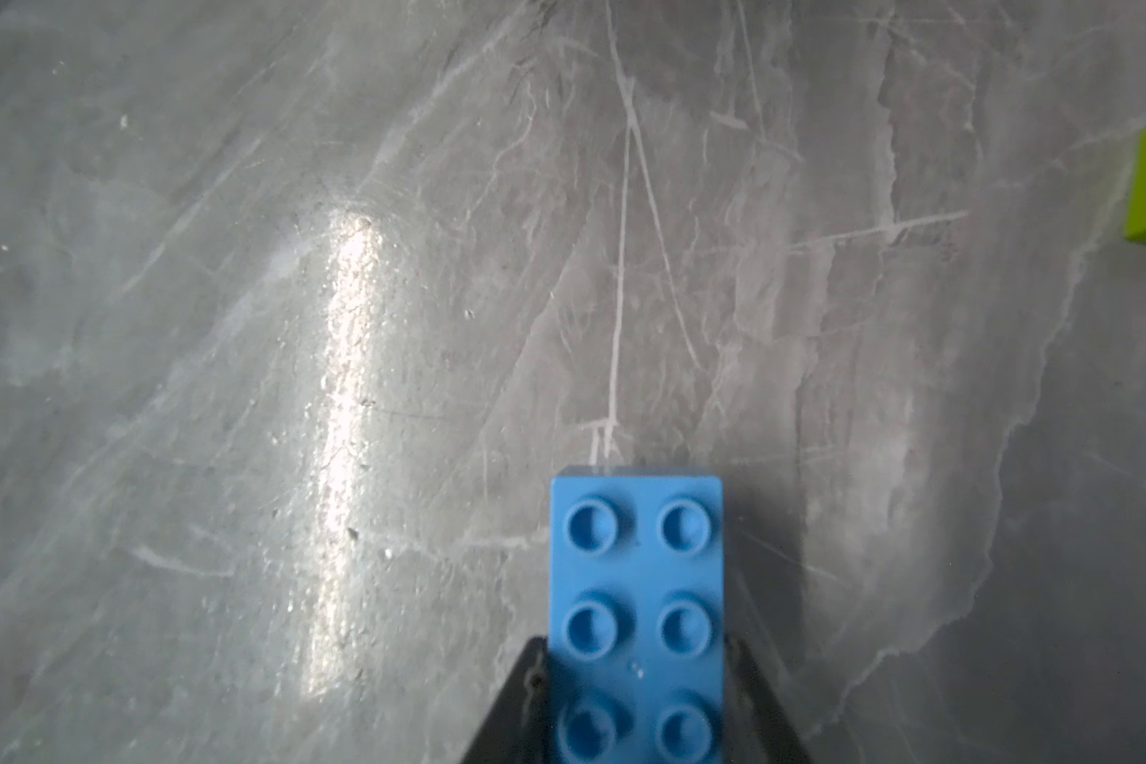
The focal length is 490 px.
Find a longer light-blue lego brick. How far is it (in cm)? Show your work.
Location: (633, 528)
Opposite edges: (549, 650), (723, 650)
Size in the image = 723 - 549 = 174 px
Real size: about 3.0 cm
Distance = focal length * real size / size in the image = 490 * 3.0 / 174 = 8.4 cm
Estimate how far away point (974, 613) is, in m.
0.130
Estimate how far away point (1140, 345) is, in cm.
13.5
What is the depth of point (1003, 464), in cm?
13.3
